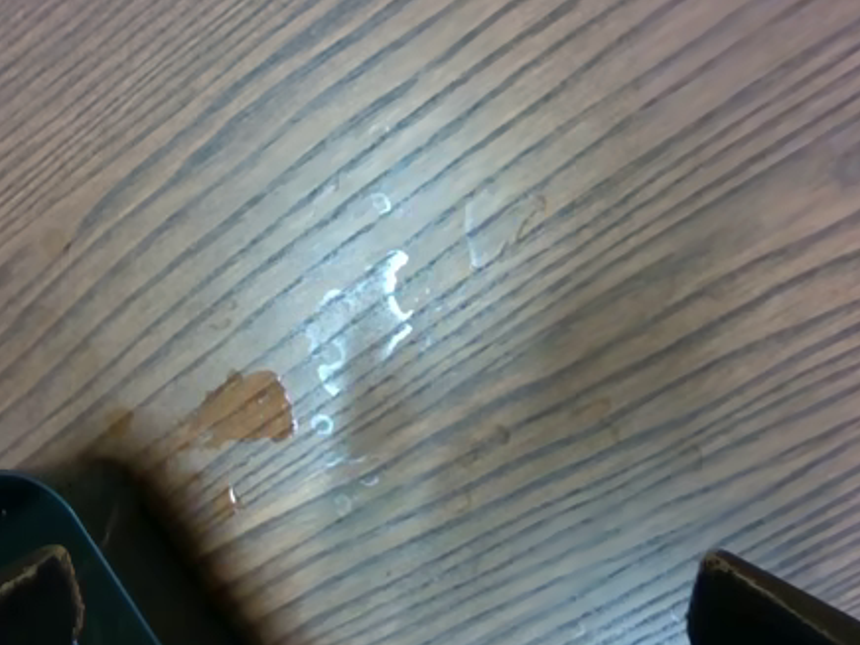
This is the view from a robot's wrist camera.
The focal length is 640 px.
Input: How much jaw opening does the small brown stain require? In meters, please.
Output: approximately 0.021 m
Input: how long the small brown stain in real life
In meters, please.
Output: approximately 0.034 m
